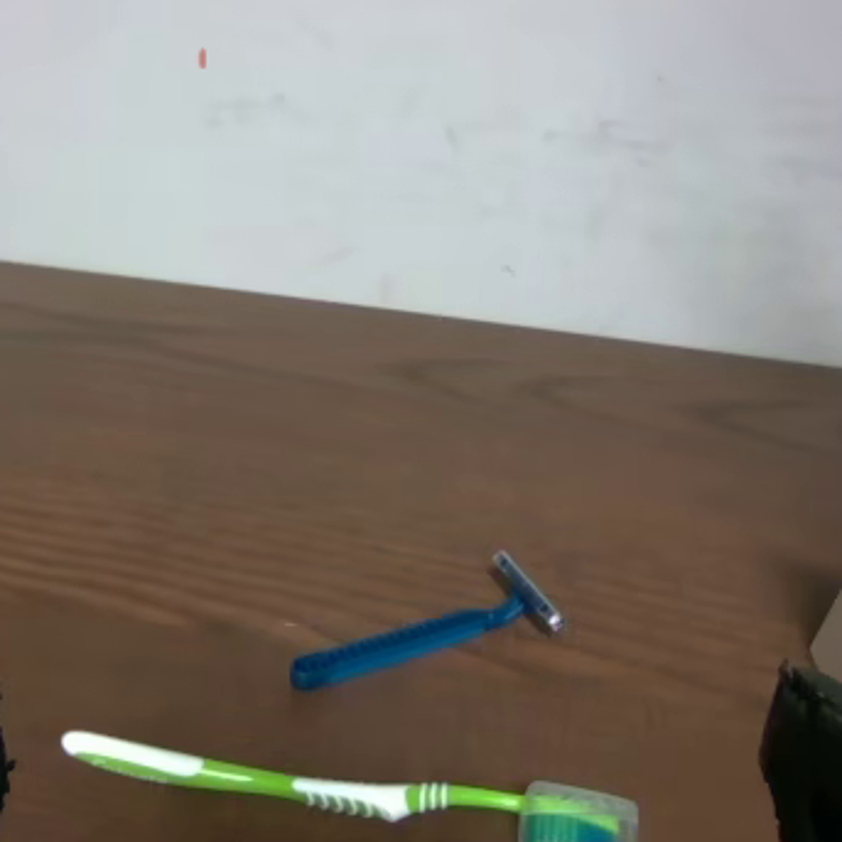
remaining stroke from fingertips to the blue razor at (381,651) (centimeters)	17.5
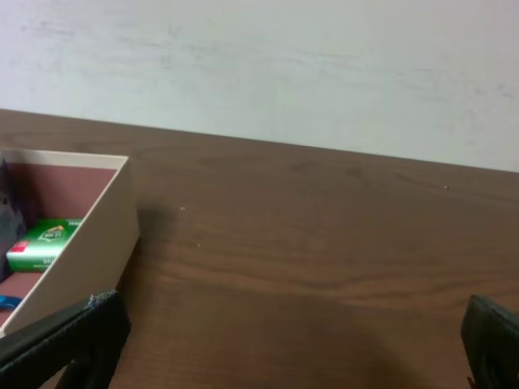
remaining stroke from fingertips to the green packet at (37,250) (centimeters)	17.7
